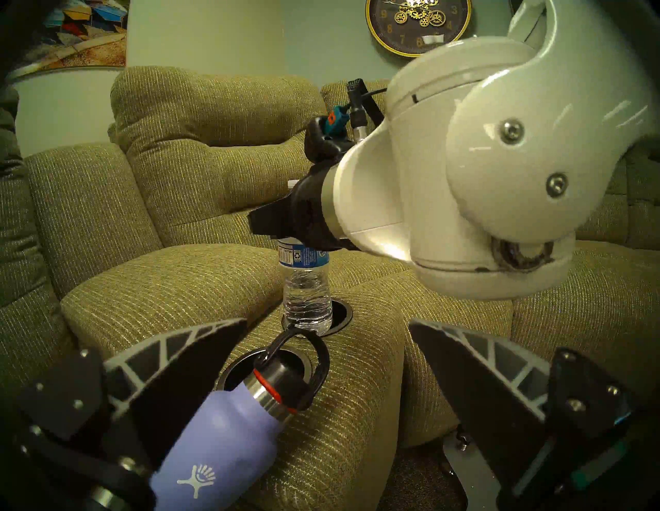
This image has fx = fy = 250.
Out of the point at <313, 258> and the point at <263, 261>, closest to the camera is the point at <313, 258>.
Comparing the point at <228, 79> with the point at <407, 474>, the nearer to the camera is the point at <407, 474>.
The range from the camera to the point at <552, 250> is 0.08 m.
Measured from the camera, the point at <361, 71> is 1.41 m away.
